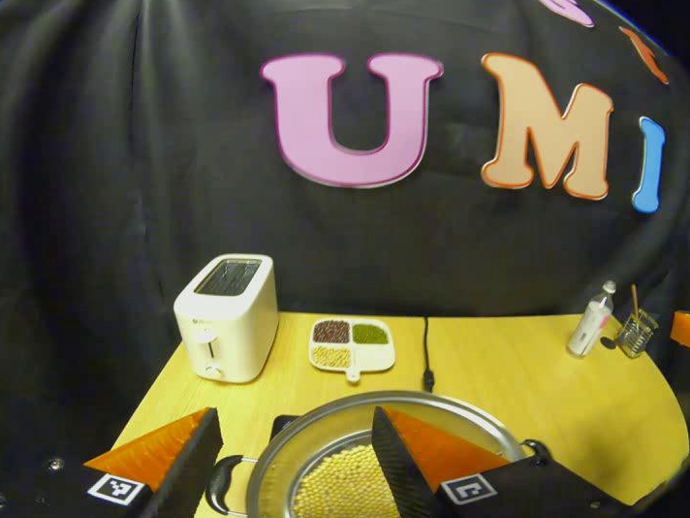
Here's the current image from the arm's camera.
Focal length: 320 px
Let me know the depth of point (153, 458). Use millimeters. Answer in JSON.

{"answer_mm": 73}

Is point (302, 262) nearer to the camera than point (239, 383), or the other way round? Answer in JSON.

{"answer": "point (239, 383)"}

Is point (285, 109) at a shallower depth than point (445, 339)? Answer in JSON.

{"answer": true}

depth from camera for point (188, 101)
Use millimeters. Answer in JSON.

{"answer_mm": 506}

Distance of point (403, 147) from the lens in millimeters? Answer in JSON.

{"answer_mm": 534}

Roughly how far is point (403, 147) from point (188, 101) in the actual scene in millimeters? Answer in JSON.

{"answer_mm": 445}

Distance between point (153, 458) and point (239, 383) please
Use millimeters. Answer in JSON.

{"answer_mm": 398}

